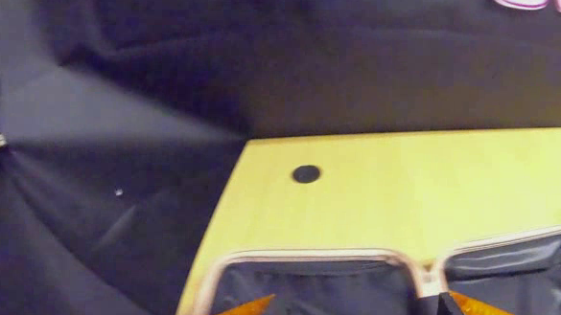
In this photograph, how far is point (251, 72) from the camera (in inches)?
19.04

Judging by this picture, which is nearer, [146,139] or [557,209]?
[557,209]

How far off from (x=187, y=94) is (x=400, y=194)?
40.4cm

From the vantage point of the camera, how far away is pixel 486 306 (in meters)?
0.100

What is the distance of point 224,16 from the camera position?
411 millimetres

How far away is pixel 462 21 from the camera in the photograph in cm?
37.3

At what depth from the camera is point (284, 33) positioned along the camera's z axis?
43.0 centimetres

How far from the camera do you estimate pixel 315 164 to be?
540mm

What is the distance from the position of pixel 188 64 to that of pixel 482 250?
50.8cm

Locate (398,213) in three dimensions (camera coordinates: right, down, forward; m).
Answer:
(0.168, 0.095, 0.413)

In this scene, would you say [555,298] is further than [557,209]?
No

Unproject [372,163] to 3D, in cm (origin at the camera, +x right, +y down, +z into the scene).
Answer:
(15.7, 1.1, 50.9)

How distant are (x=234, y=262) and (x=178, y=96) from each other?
338 mm

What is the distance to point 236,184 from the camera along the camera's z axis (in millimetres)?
543

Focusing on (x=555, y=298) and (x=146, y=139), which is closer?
(x=555, y=298)

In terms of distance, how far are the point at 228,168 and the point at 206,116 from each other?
0.488 ft

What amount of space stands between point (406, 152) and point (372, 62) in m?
0.194

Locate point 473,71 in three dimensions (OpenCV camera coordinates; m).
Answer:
(0.323, -0.176, 0.434)

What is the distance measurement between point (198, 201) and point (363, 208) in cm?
38.8

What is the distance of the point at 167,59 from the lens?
46.4cm

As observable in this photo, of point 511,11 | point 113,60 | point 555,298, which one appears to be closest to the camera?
point 555,298

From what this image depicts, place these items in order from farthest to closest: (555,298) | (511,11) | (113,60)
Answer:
(113,60)
(511,11)
(555,298)

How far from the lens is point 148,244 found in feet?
1.955
